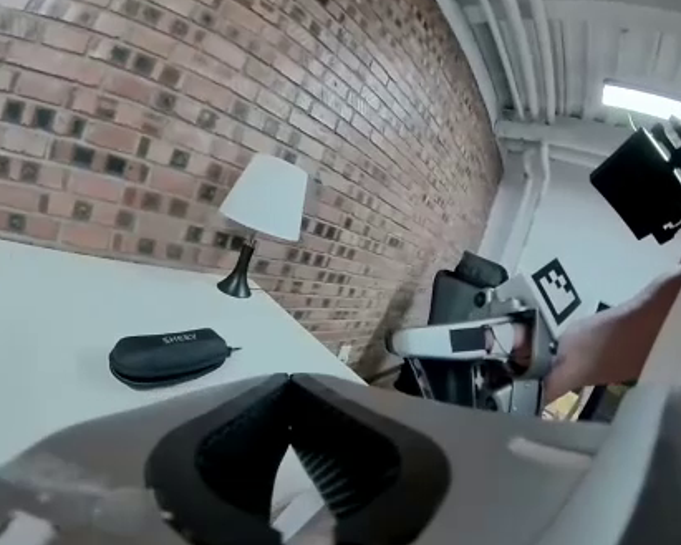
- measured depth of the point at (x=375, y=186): 105 cm.
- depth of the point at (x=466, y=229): 219 cm.
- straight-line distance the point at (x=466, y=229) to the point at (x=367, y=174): 158 cm.
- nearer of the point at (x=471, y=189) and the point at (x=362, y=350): The point at (x=362, y=350).
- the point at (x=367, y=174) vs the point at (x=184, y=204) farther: The point at (x=367, y=174).
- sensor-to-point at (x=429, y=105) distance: 115 cm.
